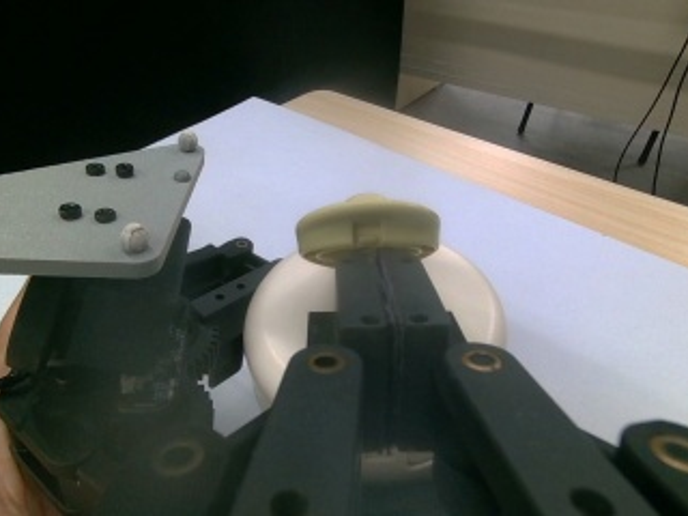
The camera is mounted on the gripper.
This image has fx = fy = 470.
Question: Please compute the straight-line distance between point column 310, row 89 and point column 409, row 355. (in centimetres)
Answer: About 103.7 centimetres apart.

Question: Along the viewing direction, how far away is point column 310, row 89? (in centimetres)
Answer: It's about 103.5 centimetres away.

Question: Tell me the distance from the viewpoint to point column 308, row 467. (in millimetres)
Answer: The camera is 51 millimetres from point column 308, row 467.

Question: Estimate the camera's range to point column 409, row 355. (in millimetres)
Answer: 77 millimetres.

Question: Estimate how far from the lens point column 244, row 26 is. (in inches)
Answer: The camera is 33.1 inches from point column 244, row 26.

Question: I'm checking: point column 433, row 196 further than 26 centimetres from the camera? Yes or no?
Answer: Yes.

